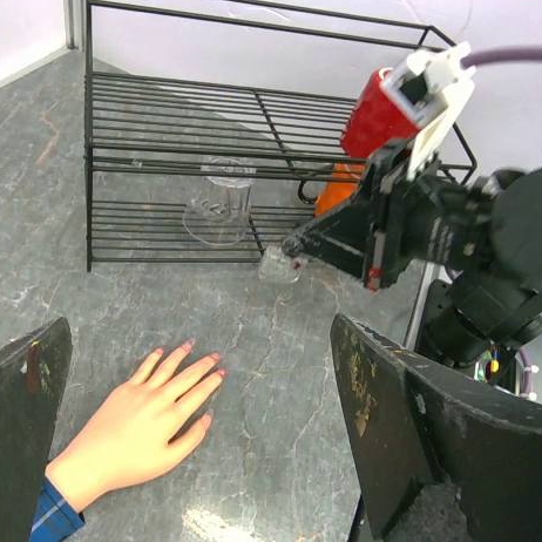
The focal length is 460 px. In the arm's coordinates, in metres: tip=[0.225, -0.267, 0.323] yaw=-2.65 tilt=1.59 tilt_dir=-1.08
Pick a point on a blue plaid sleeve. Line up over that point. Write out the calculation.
Blue plaid sleeve: at (55, 521)
Where the gripper would land: (151, 532)
Offset right in the picture ≈ -0.072 m
Offset up in the picture ≈ -0.005 m (as if seen from straight overhead; perspective puts the point's pixel above the landing spot)
Picture right, in the arm's axes = (cos(yaw), sin(yaw)) = (cos(-2.65), sin(-2.65)) = (-0.882, -0.472)
Picture up, in the arm's axes = (-sin(yaw), cos(yaw)) = (0.472, -0.882)
Move = offset right * picture right + offset up * picture up = -0.072 * (-0.882, -0.472) + (-0.005) * (0.472, -0.882) = (0.061, 0.038) m
Target = tip + move = (0.225, -0.267) + (0.061, 0.038) = (0.286, -0.229) m
Length of the move = sqrt(0.061^2 + 0.038^2) = 0.072 m
Already lined up (within 0.02 m)? 0.072 >= 0.02, so no
